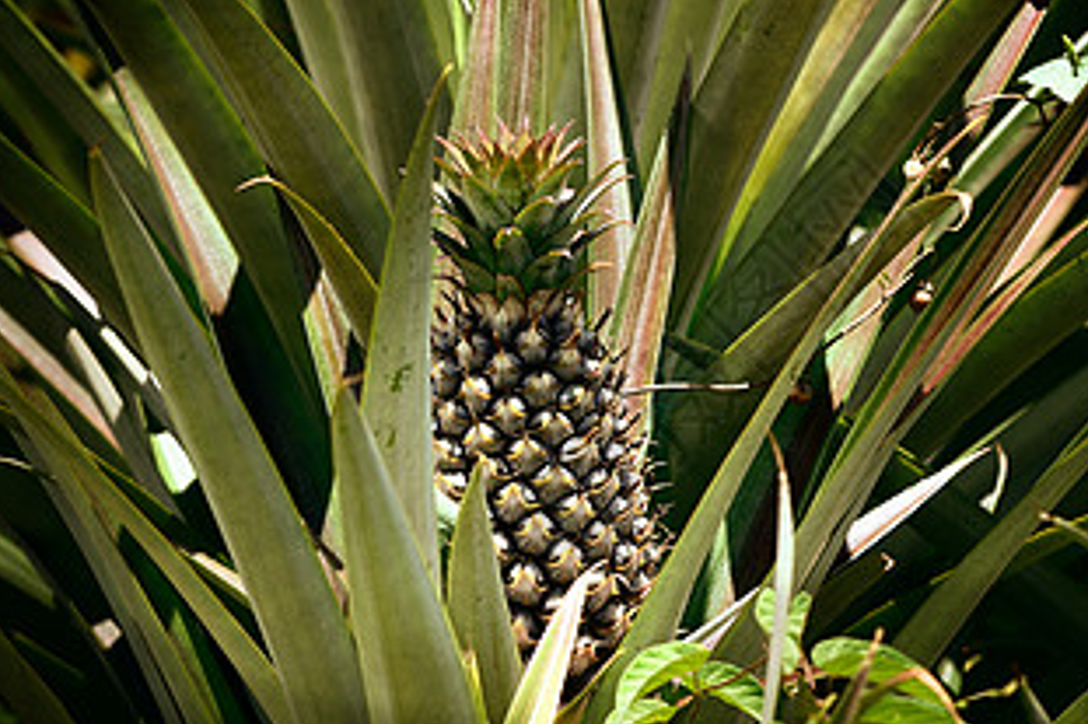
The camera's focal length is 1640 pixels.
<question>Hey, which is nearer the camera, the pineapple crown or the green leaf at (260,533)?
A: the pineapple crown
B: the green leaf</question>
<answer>B</answer>
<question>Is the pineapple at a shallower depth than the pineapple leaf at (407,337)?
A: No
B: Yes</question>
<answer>A</answer>
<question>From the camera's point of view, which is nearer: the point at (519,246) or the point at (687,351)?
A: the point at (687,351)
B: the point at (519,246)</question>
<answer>B</answer>
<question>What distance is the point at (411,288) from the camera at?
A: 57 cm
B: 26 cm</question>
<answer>A</answer>
